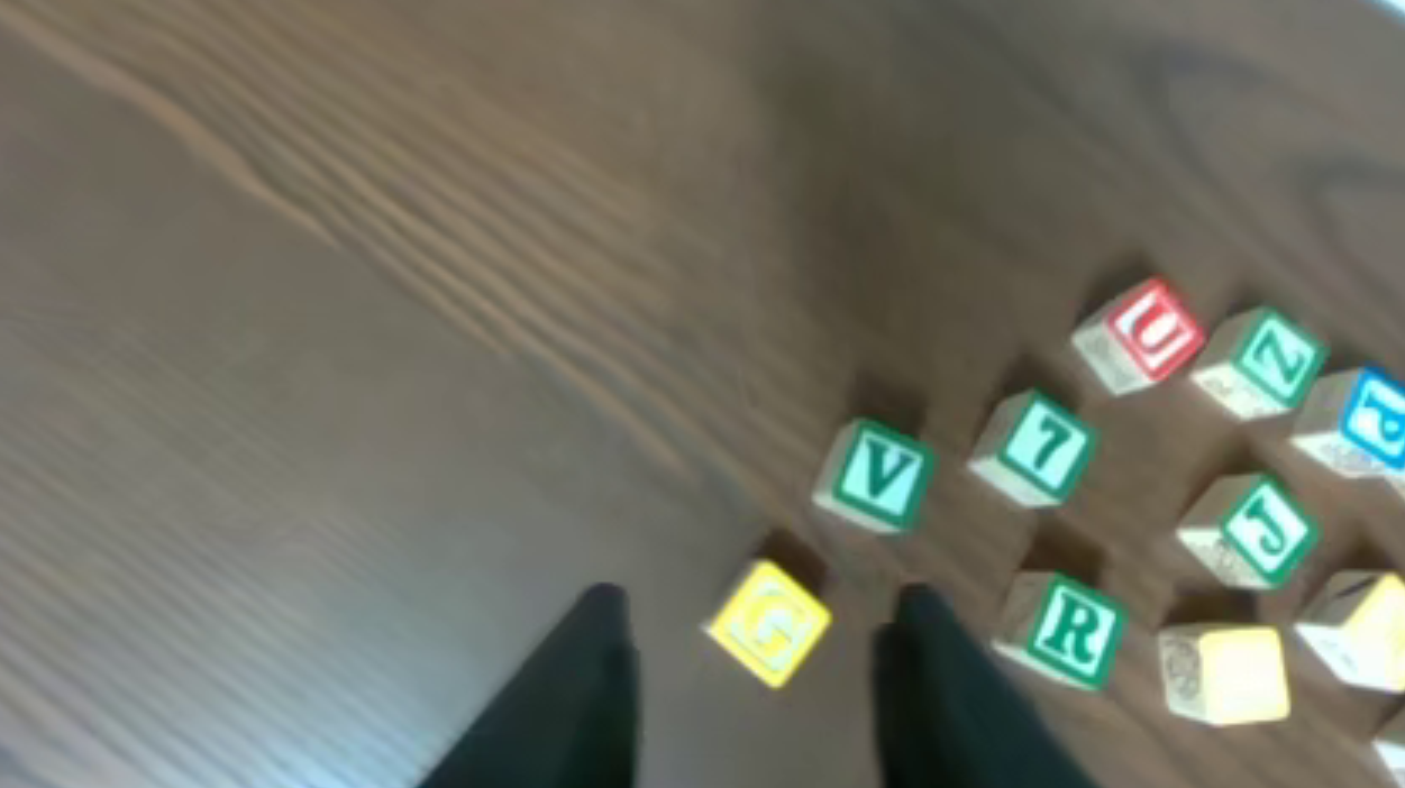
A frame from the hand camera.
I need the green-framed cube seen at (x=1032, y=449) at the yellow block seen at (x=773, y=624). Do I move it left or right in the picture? left
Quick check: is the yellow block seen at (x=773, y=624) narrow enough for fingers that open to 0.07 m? Yep.
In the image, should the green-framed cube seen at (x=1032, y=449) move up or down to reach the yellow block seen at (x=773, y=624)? down
